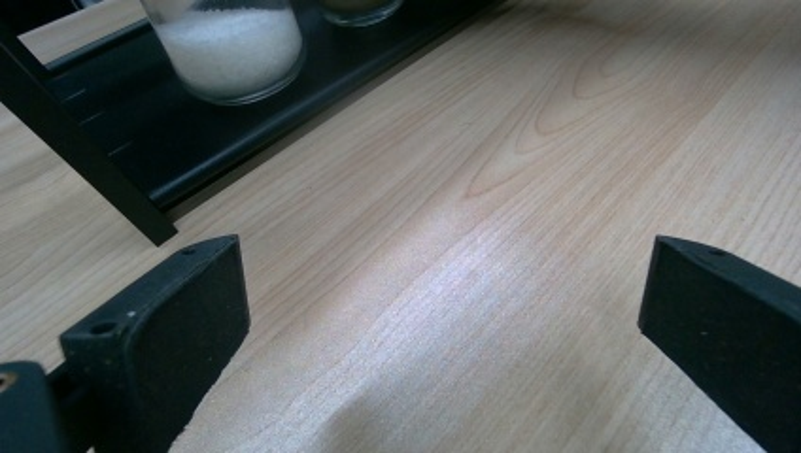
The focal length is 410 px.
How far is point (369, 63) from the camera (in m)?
0.20
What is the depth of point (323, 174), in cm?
17.9
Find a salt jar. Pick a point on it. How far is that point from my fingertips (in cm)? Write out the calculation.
Where the fingertips would meet: at (435, 254), depth ≈ 11.4 cm
Salt jar: at (231, 40), depth ≈ 17.9 cm
Ahead = object depth − fingertip depth = 17.9 − 11.4 = 6.5 cm
Right of the fingertips ≈ -8.4 cm
Down from the fingertips ≈ -8.9 cm
Total distance = √(ahead² + right² + down²) = √(6.5² + (-8.4)² + (-8.9)²) = 13.9 cm
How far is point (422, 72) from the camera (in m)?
0.22
